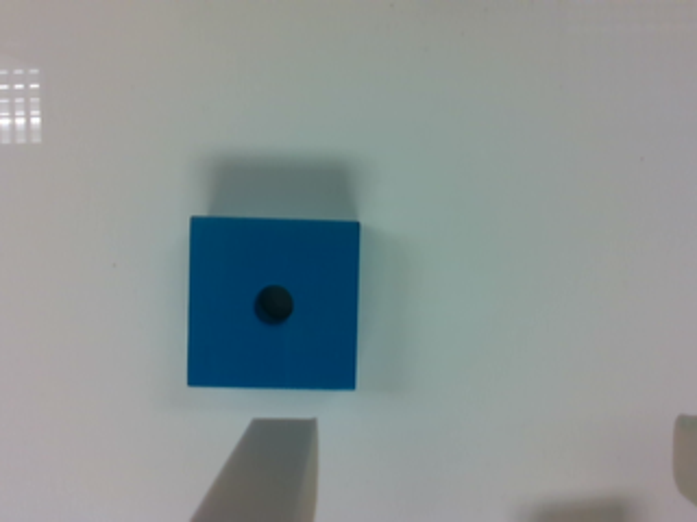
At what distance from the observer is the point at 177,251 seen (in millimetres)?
299

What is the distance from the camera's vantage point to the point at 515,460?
0.998ft

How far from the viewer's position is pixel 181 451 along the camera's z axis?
304 millimetres

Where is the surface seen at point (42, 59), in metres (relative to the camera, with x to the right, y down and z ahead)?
(-0.134, -0.087, 0.294)

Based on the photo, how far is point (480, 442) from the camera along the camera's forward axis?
0.304 metres

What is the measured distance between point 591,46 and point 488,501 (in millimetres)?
207

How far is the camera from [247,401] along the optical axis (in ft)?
0.994

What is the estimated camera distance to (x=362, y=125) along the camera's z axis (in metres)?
0.296

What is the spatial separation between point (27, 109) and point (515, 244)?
223mm

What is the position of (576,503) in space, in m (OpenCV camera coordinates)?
(0.102, 0.111, 0.305)

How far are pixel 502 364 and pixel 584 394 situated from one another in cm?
4.0

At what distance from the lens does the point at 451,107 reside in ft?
0.968

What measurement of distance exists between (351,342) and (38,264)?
0.476 feet

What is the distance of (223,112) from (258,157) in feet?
0.082

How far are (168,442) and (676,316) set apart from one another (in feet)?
0.770

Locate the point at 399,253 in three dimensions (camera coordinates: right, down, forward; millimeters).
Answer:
(22, -3, 299)

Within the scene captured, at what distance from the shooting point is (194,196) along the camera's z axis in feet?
0.976

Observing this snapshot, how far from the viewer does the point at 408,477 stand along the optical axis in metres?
0.305
